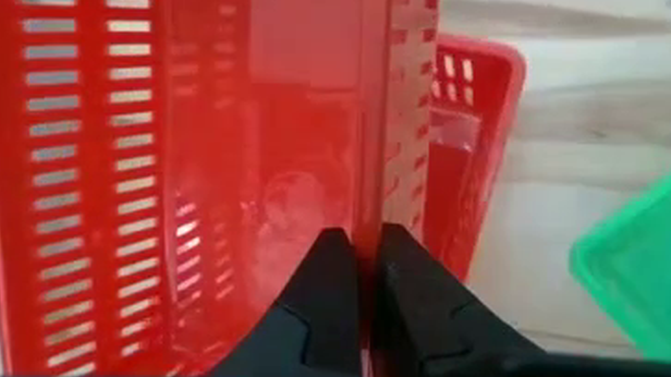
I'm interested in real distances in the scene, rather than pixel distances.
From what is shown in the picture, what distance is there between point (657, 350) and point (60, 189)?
0.662 ft

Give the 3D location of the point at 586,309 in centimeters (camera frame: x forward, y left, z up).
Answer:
(25.4, -10.1, -4.8)

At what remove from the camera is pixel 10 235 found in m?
0.144

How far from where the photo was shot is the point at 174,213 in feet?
0.598

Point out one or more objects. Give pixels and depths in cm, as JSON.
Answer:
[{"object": "raised red basket", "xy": [182, 111], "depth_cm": 17.6}]

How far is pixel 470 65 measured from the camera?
0.221 metres

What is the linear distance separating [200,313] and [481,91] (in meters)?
0.129

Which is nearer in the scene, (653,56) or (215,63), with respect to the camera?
(215,63)

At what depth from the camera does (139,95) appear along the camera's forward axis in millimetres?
171

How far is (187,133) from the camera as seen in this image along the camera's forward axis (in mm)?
177

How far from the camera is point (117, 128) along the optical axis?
0.553 ft

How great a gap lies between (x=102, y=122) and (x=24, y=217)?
3.4 cm

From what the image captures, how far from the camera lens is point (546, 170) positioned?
0.863 ft

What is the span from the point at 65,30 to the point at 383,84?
10.2 centimetres

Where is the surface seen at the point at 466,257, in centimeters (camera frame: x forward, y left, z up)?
(23.6, -4.9, -2.6)

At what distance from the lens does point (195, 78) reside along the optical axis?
17.3 centimetres

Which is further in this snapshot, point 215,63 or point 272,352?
point 215,63

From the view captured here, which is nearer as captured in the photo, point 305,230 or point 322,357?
point 322,357
